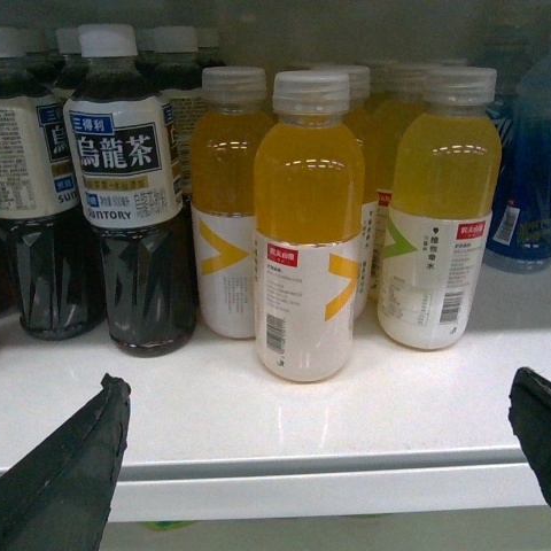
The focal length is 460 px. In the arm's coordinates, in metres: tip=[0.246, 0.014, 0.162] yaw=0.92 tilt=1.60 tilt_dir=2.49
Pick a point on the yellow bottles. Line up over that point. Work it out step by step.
Yellow bottles: at (310, 230)
Going straight down, the gripper lands: below the image
Error right in the image ≈ 0.009 m
Error up in the image ≈ 0.155 m
Image right, in the arm's axes = (cos(yaw), sin(yaw)) = (cos(0.92), sin(0.92)) = (0.606, 0.796)
Image up, in the arm's axes = (-sin(yaw), cos(yaw)) = (-0.796, 0.606)
Move = error right × image right + error up × image up = 0.009 × (0.606, 0.796) + 0.155 × (-0.796, 0.606) = (-0.118, 0.101) m
New position = tip + move = (0.246, 0.014) + (-0.118, 0.101) = (0.128, 0.115) m
Length of the move = √((-0.118)² + 0.101²) = 0.155 m
Lined up to begin with (within 0.02 m)? 0.155 ≥ 0.02, so no
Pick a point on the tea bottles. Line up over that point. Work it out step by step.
Tea bottles: at (133, 230)
Going straight down, the gripper lands: below the image
Error right in the image ≈ -0.096 m
Error up in the image ≈ 0.181 m
Image right, in the arm's axes = (cos(yaw), sin(yaw)) = (cos(0.92), sin(0.92)) = (0.606, 0.796)
Image up, in the arm's axes = (-sin(yaw), cos(yaw)) = (-0.796, 0.606)
Move = error right × image right + error up × image up = -0.096 × (0.606, 0.796) + 0.181 × (-0.796, 0.606) = (-0.202, 0.033) m
New position = tip + move = (0.246, 0.014) + (-0.202, 0.033) = (0.044, 0.047) m
Length of the move = √((-0.202)² + 0.033²) = 0.205 m
Lined up to begin with (within 0.02 m)? 0.205 ≥ 0.02, so no
